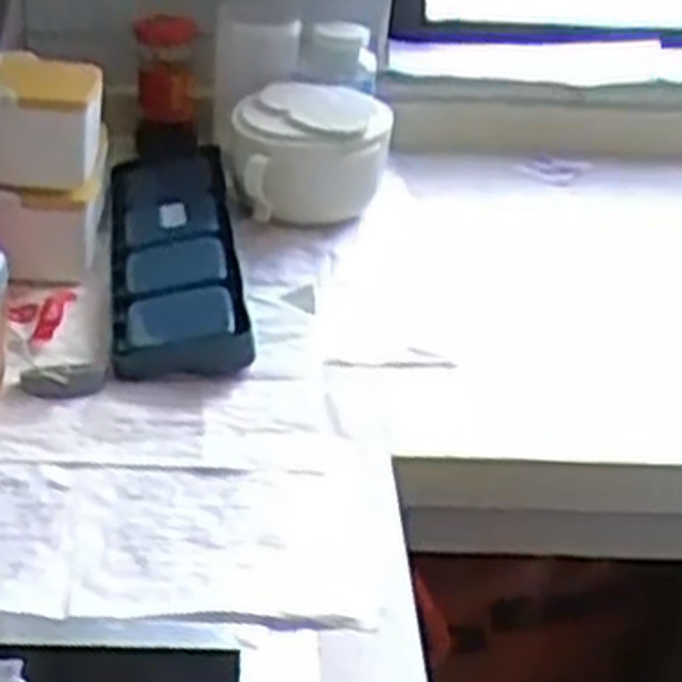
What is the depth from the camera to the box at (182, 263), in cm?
114.2
